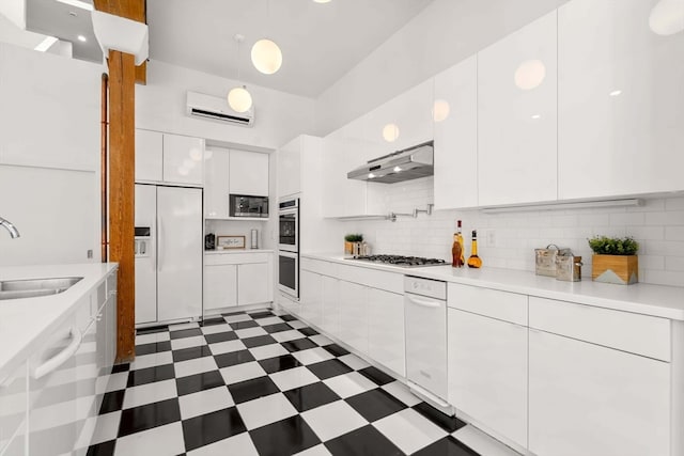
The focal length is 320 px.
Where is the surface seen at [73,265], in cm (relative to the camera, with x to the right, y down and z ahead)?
(-217, 30, 256)

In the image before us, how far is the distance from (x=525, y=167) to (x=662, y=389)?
116cm

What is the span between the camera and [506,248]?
7.50 ft

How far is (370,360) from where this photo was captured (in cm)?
271

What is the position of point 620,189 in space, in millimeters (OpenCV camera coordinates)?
(1268, -175, 1442)

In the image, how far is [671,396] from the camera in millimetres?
1106

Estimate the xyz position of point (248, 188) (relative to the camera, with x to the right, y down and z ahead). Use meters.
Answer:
(-1.37, -0.58, 4.64)

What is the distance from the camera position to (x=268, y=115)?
4652 millimetres

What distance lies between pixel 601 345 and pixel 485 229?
4.12 ft

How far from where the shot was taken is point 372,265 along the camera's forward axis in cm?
262

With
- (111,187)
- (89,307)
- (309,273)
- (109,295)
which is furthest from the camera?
(309,273)

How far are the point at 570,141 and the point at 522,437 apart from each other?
58.5 inches

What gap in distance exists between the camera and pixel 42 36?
3.14m

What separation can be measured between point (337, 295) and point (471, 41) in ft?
8.27

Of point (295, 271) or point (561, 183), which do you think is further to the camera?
point (295, 271)

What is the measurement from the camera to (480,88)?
2.05 m

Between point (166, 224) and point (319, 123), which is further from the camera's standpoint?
point (319, 123)

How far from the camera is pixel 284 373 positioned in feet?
8.36

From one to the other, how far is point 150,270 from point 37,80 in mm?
2169

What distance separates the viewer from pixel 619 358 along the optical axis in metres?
1.22

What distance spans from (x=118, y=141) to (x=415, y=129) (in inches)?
101

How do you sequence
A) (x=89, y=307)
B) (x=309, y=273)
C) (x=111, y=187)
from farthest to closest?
(x=309, y=273) > (x=111, y=187) > (x=89, y=307)

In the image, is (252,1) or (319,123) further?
(319,123)
